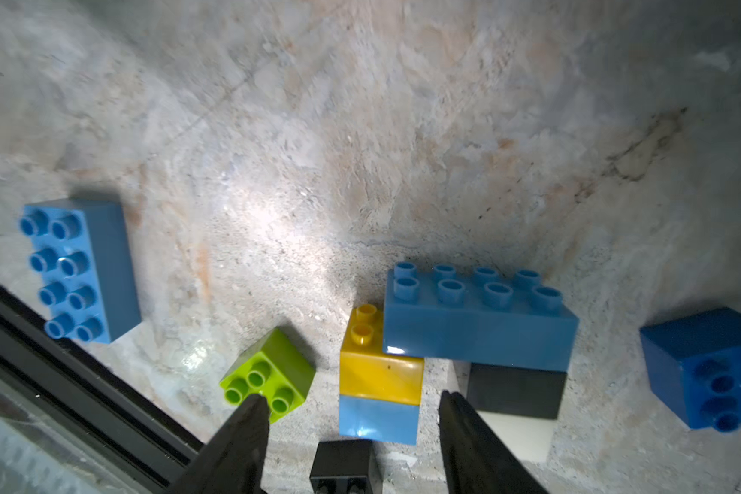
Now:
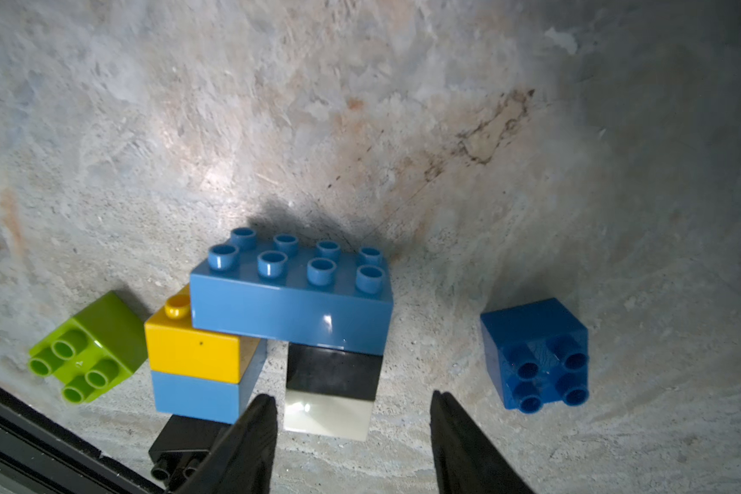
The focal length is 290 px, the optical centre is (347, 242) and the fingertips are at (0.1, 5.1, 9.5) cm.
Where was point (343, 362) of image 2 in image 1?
[524, 384]
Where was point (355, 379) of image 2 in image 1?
[535, 397]
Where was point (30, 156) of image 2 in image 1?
[225, 219]
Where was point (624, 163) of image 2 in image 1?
out of view
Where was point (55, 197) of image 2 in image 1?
[240, 250]
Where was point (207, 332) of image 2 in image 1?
[393, 357]
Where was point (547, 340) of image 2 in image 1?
[737, 351]
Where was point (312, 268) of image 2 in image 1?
[492, 291]
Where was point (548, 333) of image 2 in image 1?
[734, 343]
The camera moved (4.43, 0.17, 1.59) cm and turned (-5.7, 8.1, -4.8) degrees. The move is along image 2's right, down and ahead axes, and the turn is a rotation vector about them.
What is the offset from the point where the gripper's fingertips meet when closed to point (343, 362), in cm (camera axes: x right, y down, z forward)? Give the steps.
Match in image 1: (524, 384)
Lens distortion: small
With the camera's turn undone = (524, 384) rotated by (5.7, -8.1, 4.8) degrees = (456, 353)
Shift in x = 456 - 343 = 113 px
Pixels from centre = 456 - 347 = 109 px
Depth = (focal length × move right - pixels from centre × move ahead) / shift = (290 × 4.43 - 109 × 1.59) / 113 = (1284.7 - 173.31) / 113 = 1111.39 / 113 = 9.8 cm
Right of the camera ≈ -0.2 cm
Down from the camera ≈ 3.8 cm
From the fingertips = (right, down, depth) - fingertips = (-0.2, 3.8, 9.8) - (0.1, 5.1, 9.5) = (-0.3, -1.3, 0.3) cm
Between the fingers? maybe
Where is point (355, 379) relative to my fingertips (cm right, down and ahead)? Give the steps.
Match in image 1: (535, 397)
Lens distortion: small
With the camera's turn undone = (535, 397) rotated by (5.7, -8.1, 4.8) degrees = (464, 364)
Shift in x = 464 - 355 = 109 px
Pixels from centre = 464 - 347 = 117 px
Depth = (focal length × move right - pixels from centre × move ahead) / shift = (290 × 4.43 - 117 × 1.59) / 109 = (1284.7 - 186.03) / 109 = 1098.67 / 109 = 10.1 cm
Right of the camera ≈ 0.2 cm
Down from the camera ≈ 4.4 cm
From the fingertips = (right, down, depth) - fingertips = (0.2, 4.4, 10.1) - (0.1, 5.1, 9.5) = (0.1, -0.7, 0.6) cm
Between the fingers? maybe
